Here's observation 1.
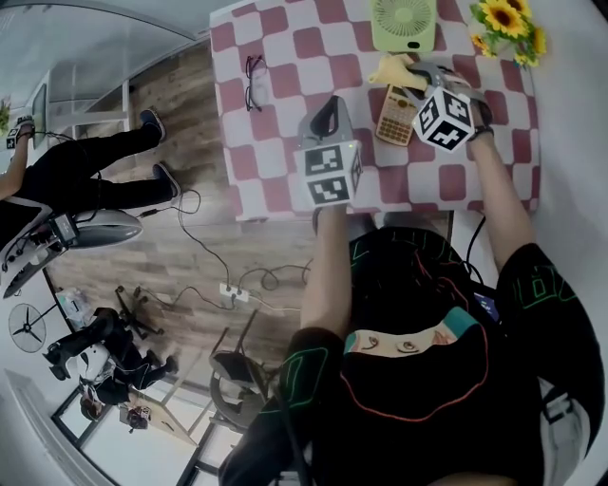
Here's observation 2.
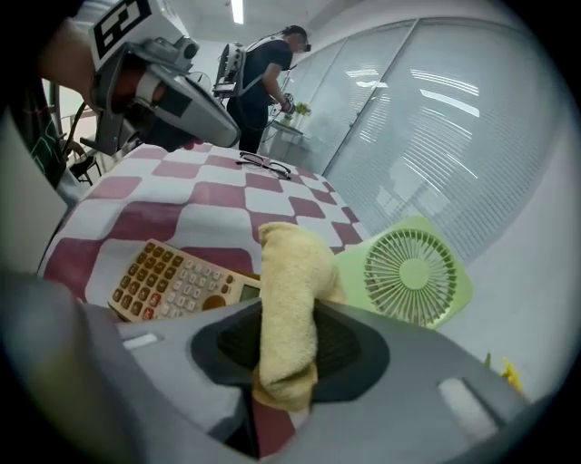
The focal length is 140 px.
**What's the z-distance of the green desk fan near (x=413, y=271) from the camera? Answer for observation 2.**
11.9 cm.

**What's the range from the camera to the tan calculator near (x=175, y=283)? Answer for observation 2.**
8.6 cm.

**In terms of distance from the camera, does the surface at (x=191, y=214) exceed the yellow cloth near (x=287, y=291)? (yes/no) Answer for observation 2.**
Yes.

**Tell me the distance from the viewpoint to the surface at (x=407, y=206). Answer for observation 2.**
54.4 cm.

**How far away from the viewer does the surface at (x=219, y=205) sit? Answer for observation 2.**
18.7 cm.

